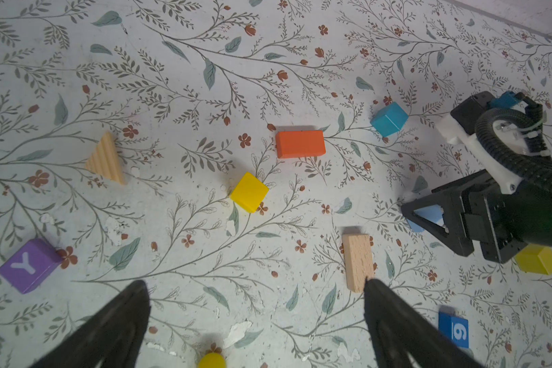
<question>To hold on to the teal cube at (x=389, y=119) with a single half-width crop, which side should I cut away, right or left?</question>
<answer>left</answer>
<question>If the yellow cube at (x=250, y=192) slid into the teal cube at (x=389, y=119), which way would the teal cube at (x=389, y=119) get knocked from the camera's view, right or left?</question>
<answer>right</answer>
<question>Sweeping upward from the bottom border of the picture, would the teal cube at (x=389, y=119) be reached before the yellow cube at (x=250, y=192)?</question>
<answer>no</answer>
